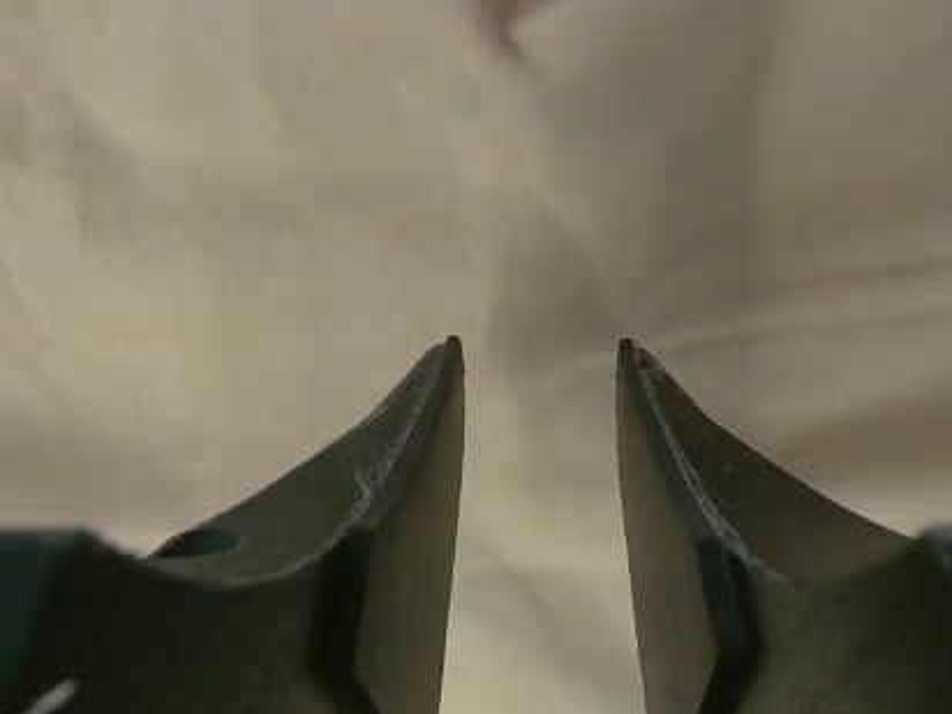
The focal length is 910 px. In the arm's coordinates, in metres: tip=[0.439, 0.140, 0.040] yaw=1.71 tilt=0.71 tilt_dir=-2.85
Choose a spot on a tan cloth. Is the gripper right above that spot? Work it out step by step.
Tan cloth: at (906, 135)
Spot straight below the gripper: (556, 329)
Error right in the picture ≈ 0.061 m
Error up in the picture ≈ 0.038 m
Picture right, in the arm's axes = (cos(yaw), sin(yaw)) = (cos(1.71), sin(1.71)) = (-0.139, 0.990)
Picture up, in the arm's axes = (-sin(yaw), cos(yaw)) = (-0.990, -0.139)
Move = error right × picture right + error up × picture up = 0.061 × (-0.139, 0.990) + 0.038 × (-0.990, -0.139) = (-0.046, 0.055) m
Goal = tip + move = (0.439, 0.140) + (-0.046, 0.055) = (0.393, 0.195) m
Distance to move = √((-0.046)² + 0.055²) = 0.072 m
Lined up (within 0.02 m)? 0.072 ≥ 0.02, so no
